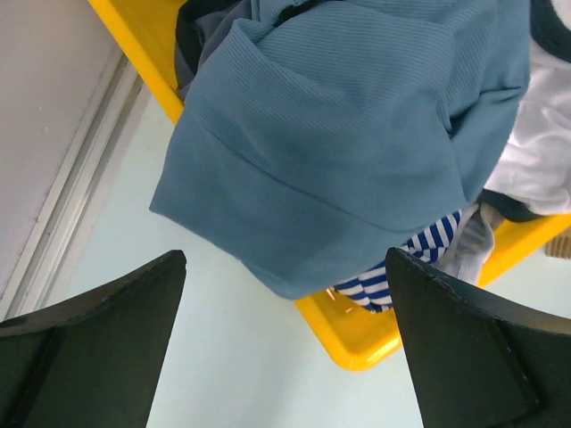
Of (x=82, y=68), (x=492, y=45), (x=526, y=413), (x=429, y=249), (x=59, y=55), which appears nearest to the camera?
(x=526, y=413)

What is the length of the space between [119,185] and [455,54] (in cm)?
26.7

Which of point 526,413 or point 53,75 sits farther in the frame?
point 53,75

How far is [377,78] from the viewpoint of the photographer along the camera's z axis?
0.15m

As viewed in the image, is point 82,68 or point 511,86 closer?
point 511,86

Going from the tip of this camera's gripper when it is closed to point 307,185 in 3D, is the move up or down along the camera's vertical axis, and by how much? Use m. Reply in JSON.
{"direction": "up", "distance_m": 0.033}

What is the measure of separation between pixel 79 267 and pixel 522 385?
1.026 feet

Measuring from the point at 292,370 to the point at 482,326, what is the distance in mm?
232

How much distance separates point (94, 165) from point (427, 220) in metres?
0.28

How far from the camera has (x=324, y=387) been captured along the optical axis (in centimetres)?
28.1

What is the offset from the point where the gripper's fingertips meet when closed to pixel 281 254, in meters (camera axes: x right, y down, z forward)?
(-0.002, 0.002, 0.035)

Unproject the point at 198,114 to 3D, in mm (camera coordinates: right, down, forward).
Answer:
(-45, -51, 173)

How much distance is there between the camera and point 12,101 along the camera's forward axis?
0.26 m

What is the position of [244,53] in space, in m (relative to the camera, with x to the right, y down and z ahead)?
(-0.020, -0.074, 0.156)

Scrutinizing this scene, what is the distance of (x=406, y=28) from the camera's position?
0.15 m

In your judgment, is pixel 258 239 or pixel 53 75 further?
pixel 53 75

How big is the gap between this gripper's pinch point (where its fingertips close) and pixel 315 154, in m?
0.05

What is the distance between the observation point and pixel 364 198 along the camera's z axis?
6.76 inches

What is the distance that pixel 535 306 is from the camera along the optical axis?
28.5cm

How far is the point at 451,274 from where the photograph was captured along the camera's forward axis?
220 millimetres

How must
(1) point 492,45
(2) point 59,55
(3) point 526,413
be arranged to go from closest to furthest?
(3) point 526,413
(1) point 492,45
(2) point 59,55

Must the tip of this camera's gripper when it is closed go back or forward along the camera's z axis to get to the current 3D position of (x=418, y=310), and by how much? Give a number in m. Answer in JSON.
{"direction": "back", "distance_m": 0.036}

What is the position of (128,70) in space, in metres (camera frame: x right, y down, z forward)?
(-0.144, -0.131, 0.311)

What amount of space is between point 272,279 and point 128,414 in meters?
0.10

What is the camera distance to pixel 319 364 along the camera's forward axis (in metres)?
0.28

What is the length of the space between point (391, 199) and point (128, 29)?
0.636 ft

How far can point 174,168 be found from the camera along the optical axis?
18.5 cm
